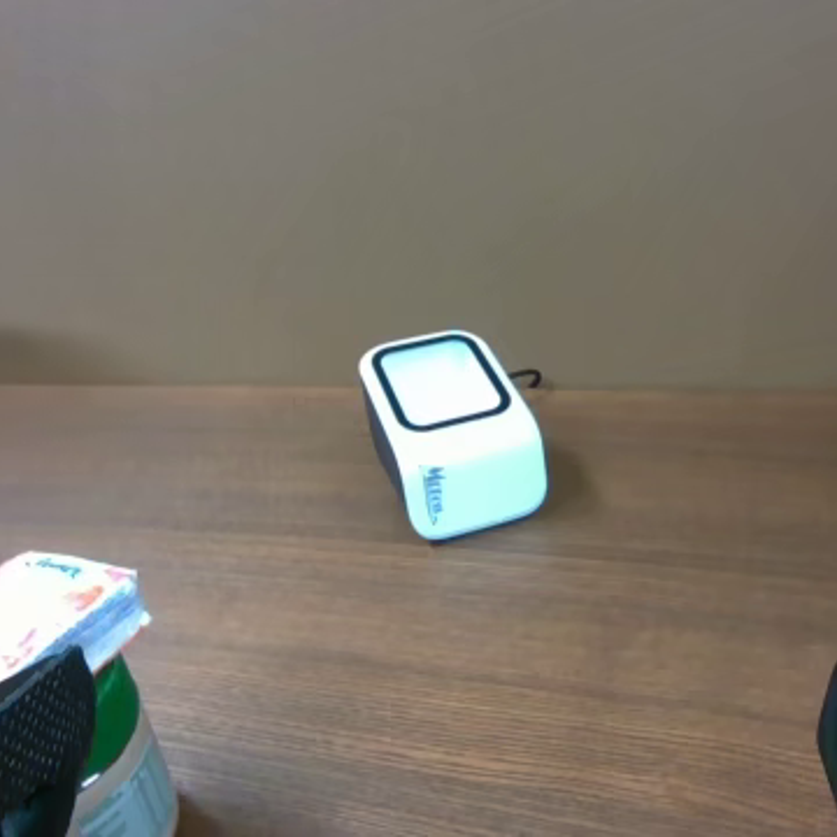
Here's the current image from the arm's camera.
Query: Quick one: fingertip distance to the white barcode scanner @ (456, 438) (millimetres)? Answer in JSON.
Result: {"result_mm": 348}
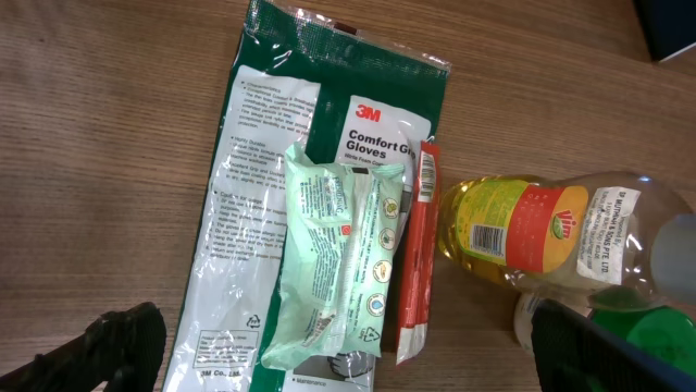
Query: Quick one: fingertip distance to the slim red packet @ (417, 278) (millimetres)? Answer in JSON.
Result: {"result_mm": 145}
